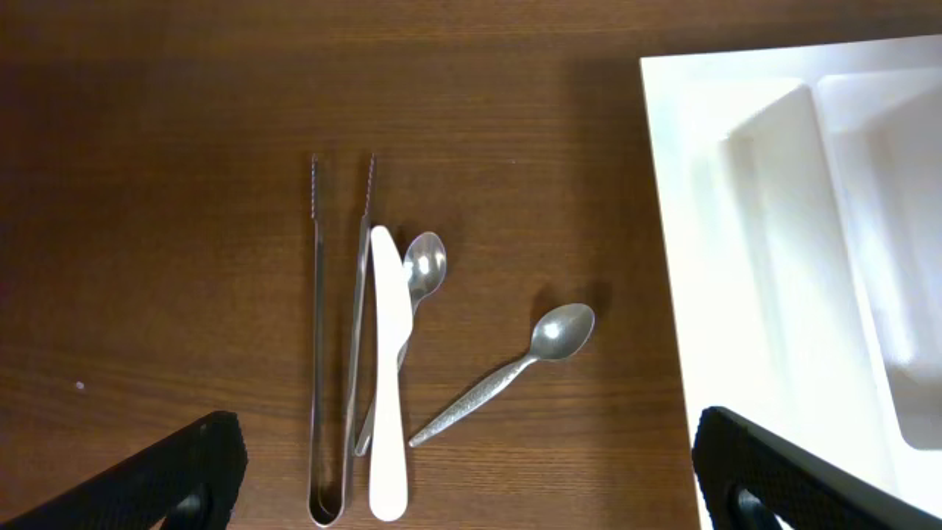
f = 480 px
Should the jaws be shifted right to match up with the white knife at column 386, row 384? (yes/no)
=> No
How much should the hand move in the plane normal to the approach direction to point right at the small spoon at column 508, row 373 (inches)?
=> Right: 0.9 in / down: 4.5 in
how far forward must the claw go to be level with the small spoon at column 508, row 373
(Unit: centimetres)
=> 16.1 cm
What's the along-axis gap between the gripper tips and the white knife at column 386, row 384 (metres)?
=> 0.159 m
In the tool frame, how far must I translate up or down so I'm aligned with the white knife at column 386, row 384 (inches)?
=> Down: 4.8 in
